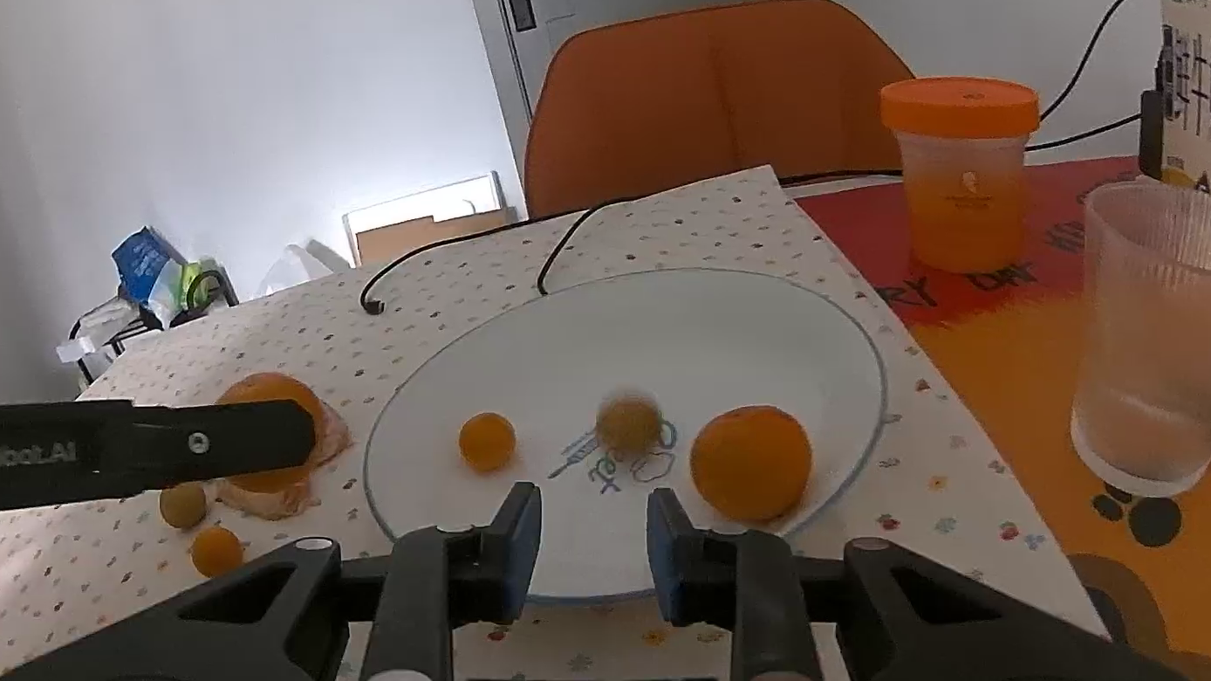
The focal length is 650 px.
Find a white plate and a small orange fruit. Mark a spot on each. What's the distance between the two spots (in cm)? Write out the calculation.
White plate: pixel (707, 340), depth ≈ 31.0 cm
Small orange fruit: pixel (484, 439), depth ≈ 27.1 cm
Difference across the image ≈ 10.9 cm
Depth difference = 31.0 - 27.1 = 3.9 cm
Distance = sqrt(difference across the image^2 + depth difference^2) = sqrt(10.9^2 + 3.9^2) = 11.6 cm
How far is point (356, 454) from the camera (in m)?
0.318
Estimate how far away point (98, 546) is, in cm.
28.6
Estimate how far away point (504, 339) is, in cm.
32.7
